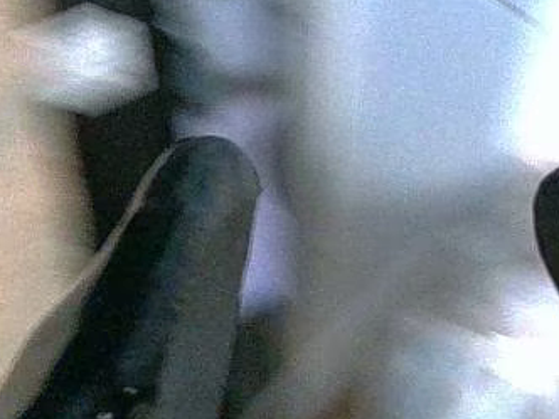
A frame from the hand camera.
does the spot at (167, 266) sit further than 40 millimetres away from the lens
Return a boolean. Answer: true
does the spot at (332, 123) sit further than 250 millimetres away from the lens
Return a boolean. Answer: true
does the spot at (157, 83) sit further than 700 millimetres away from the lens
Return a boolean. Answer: false
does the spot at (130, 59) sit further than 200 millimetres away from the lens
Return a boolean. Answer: true
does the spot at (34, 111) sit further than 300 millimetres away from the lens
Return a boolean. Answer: true
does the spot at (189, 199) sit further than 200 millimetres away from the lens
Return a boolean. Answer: false
